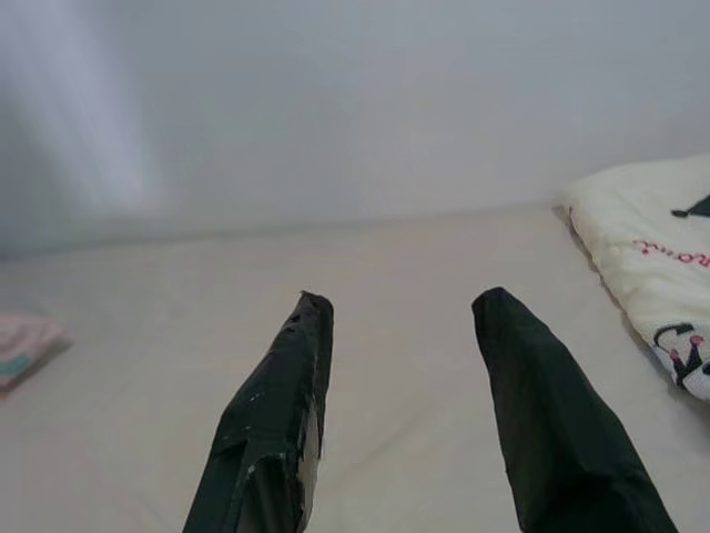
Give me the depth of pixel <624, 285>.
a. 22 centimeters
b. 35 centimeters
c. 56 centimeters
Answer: c.
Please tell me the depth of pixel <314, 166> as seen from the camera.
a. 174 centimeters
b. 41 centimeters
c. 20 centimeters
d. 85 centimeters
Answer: d.
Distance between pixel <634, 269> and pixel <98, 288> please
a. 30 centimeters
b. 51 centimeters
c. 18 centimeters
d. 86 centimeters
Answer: d.
